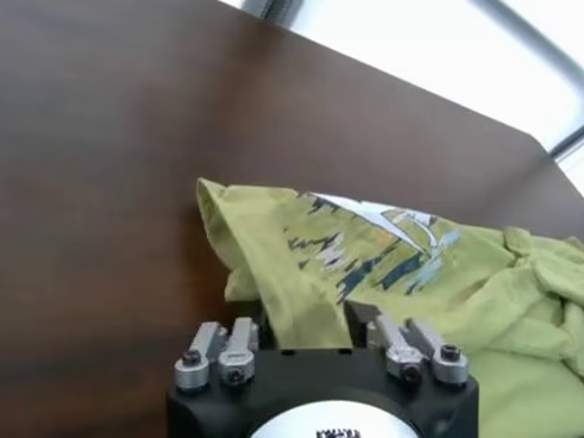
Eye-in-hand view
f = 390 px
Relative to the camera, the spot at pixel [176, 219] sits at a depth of 0.24 metres.
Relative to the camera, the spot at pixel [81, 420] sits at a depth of 0.16 metres.
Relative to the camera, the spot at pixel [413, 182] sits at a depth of 0.42 metres.
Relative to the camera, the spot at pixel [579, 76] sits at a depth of 0.96 metres.
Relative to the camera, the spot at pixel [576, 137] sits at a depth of 1.15 metres.
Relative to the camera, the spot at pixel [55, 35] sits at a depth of 0.26 metres.
